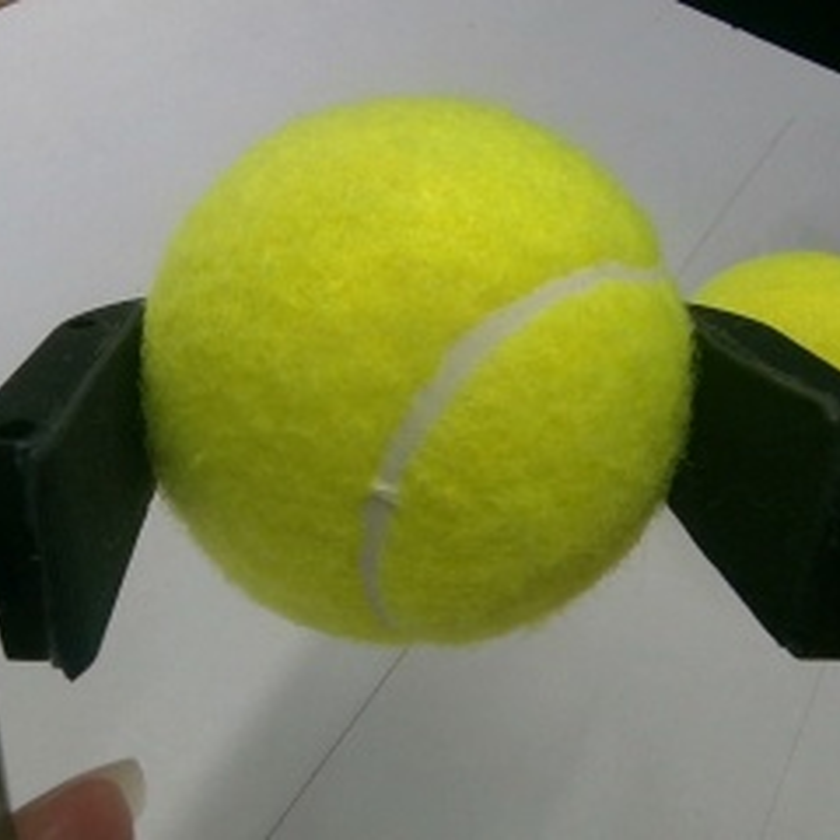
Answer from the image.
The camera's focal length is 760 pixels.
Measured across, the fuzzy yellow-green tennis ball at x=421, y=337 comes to 6.6 cm.
